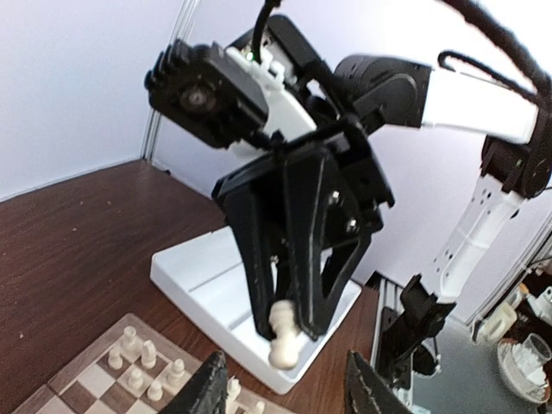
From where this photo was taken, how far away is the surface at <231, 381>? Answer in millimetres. I'd estimate 245 millimetres.
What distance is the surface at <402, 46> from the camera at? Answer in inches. It's about 19.5 inches away.
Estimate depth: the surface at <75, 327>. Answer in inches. 11.1 inches from the camera.
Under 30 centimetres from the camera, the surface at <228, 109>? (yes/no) Yes
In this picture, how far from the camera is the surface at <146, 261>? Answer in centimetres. I'd estimate 43.5 centimetres.
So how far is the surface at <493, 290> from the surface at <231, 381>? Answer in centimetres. Best guess: 66.4 centimetres.
